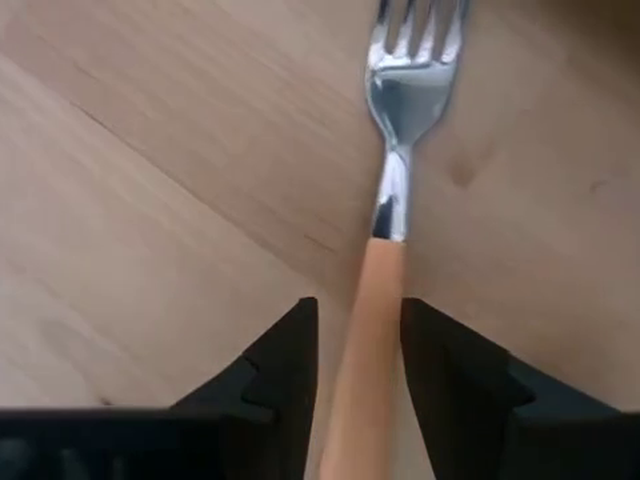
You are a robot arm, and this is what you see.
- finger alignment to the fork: Right by 1.2 cm, up by 5.7 cm
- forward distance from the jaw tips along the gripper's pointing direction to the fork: 2.7 cm
